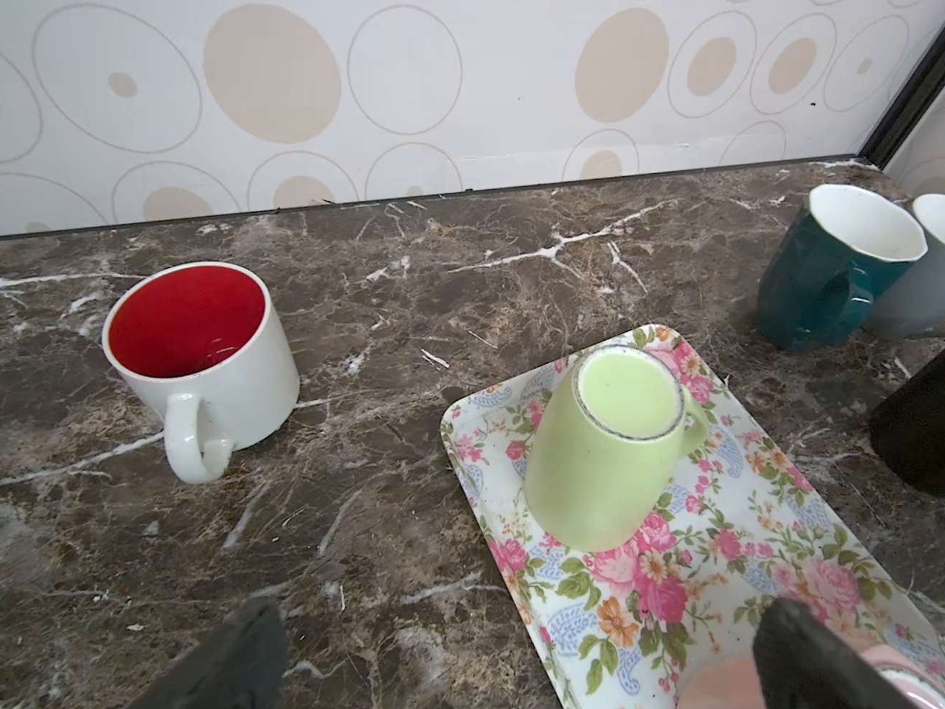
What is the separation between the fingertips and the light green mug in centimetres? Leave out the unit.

14.8

